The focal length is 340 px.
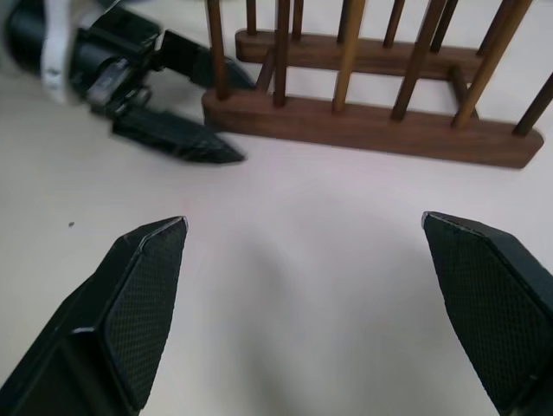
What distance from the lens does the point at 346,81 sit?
196 millimetres

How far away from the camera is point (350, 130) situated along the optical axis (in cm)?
20.8

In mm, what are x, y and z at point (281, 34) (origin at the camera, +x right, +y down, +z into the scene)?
(3, -93, 182)

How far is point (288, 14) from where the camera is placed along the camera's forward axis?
176 millimetres

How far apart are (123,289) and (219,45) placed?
0.562 ft

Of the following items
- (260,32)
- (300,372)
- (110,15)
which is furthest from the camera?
(260,32)

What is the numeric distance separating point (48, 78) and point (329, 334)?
18.6cm

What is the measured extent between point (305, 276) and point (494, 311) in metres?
0.094

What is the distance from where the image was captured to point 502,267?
0.068 meters

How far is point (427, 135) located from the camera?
203 millimetres

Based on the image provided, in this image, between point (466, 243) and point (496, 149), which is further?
point (496, 149)

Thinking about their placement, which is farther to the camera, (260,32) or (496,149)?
(260,32)

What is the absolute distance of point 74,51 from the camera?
17.3 cm

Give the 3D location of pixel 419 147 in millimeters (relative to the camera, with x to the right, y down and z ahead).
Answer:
(87, -37, 208)

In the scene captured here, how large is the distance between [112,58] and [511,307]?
19.9 centimetres

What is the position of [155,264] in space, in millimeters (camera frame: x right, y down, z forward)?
(-27, 13, 77)

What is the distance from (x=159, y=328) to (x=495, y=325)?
7.2 cm

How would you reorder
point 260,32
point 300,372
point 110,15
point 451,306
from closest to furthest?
point 451,306, point 300,372, point 110,15, point 260,32

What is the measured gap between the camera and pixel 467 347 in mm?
78

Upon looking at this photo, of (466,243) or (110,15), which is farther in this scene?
(110,15)

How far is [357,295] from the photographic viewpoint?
5.93 inches

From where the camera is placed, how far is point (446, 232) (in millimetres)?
90
